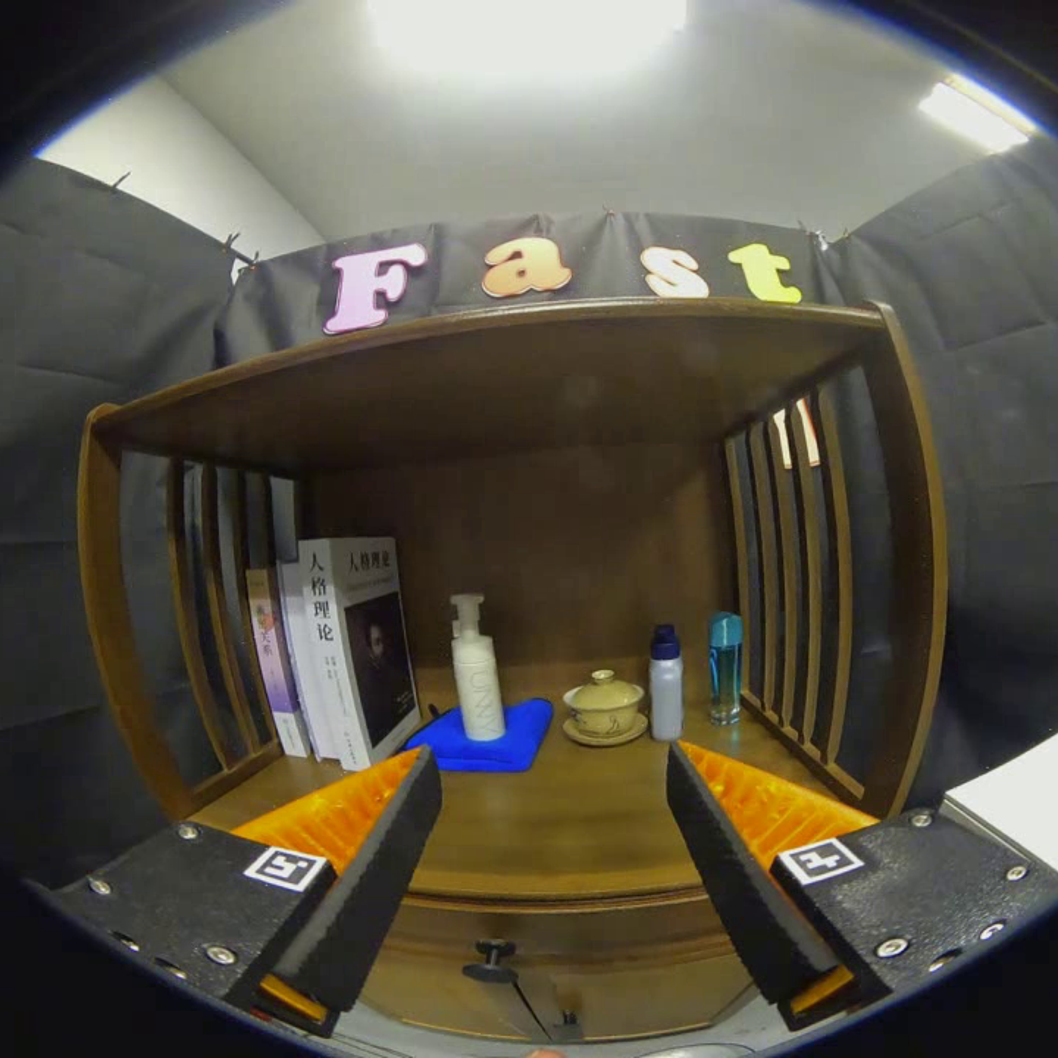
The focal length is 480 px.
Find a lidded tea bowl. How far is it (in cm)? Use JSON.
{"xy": [604, 707], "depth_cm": 42.9}
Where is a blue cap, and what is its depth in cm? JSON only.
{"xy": [666, 645], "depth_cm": 43.8}
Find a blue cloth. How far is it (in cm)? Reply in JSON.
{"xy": [492, 756], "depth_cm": 41.6}
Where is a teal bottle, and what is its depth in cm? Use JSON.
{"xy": [723, 667], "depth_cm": 45.0}
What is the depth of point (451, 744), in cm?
43.3
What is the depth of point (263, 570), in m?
0.417
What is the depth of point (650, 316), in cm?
21.2
